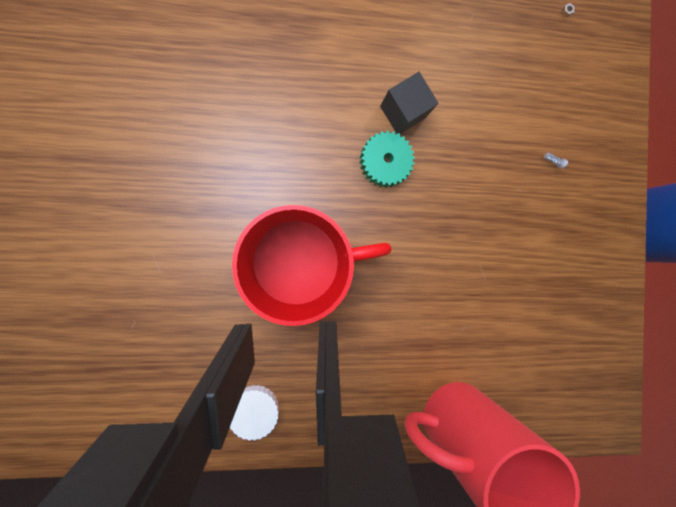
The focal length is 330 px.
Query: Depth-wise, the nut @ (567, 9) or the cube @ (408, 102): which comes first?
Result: cube
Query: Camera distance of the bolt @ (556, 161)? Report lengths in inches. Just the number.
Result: 12.9
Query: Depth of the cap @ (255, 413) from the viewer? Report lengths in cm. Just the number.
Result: 28.9
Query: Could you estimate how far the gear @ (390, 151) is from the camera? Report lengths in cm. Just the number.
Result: 30.1
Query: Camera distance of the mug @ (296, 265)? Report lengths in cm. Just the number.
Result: 30.1
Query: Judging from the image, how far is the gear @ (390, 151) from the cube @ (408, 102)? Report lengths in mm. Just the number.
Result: 43
